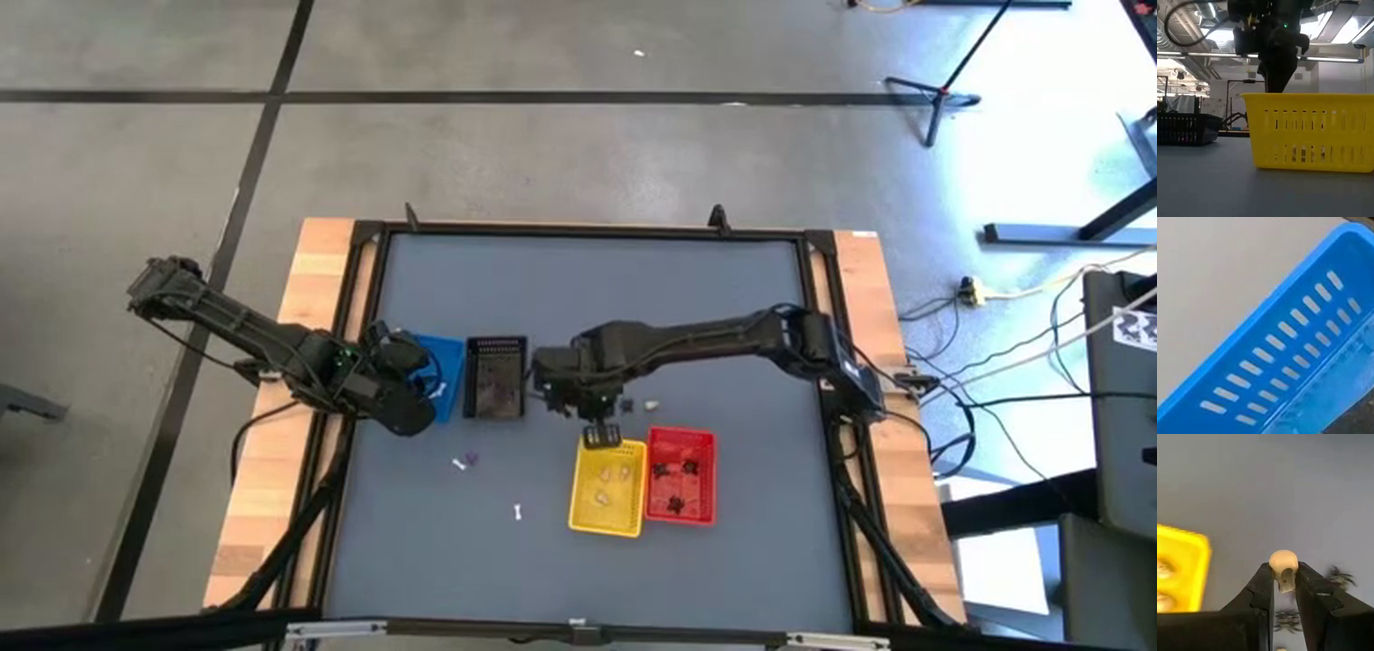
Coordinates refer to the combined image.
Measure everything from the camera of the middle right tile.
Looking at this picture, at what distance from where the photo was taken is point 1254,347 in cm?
19.1

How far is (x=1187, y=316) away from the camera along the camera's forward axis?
262 mm

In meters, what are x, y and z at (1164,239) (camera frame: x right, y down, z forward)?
(-0.053, -0.048, 0.281)

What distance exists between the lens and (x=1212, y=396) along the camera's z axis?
0.193 meters

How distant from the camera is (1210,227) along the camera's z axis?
273 mm

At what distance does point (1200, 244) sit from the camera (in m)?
0.272

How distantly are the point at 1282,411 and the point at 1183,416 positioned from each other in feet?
0.169

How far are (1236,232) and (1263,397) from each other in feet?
0.325

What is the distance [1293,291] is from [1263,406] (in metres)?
0.061

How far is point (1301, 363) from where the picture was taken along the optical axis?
216mm

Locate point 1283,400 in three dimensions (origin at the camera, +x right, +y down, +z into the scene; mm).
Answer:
(9, 35, 223)

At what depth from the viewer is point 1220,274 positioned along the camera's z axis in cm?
26.2

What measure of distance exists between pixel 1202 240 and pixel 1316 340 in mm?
98

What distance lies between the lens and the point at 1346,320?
21.5 centimetres
